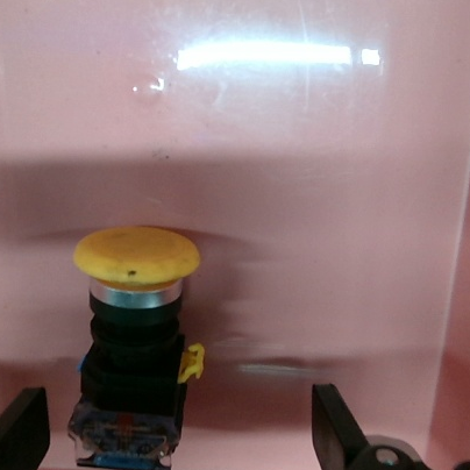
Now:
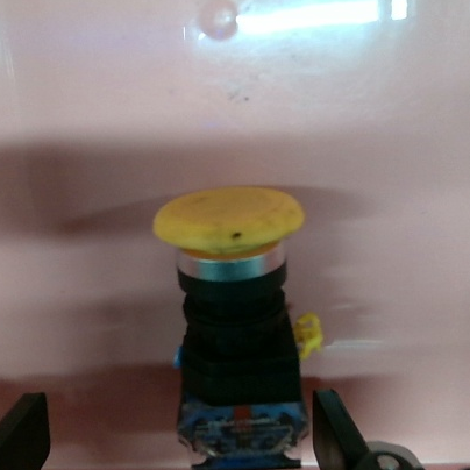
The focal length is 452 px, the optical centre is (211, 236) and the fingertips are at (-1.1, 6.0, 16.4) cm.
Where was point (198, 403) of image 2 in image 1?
[89, 404]
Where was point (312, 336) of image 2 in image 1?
[194, 364]
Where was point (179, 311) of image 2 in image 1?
[88, 325]
